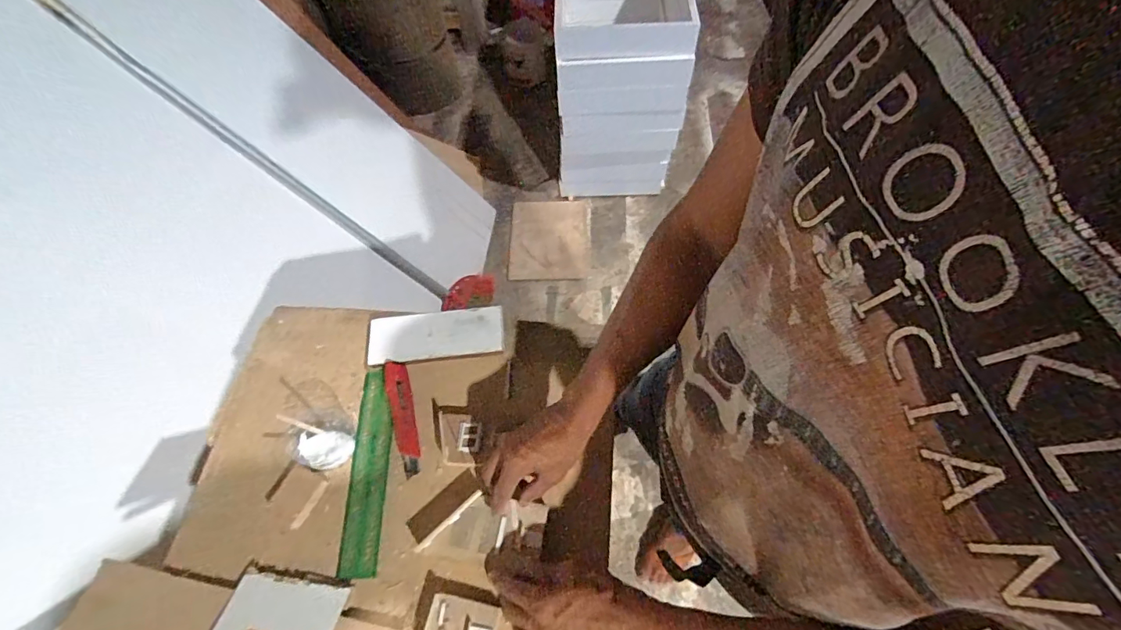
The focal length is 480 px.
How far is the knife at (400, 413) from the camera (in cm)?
65.0
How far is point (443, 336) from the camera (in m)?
0.692
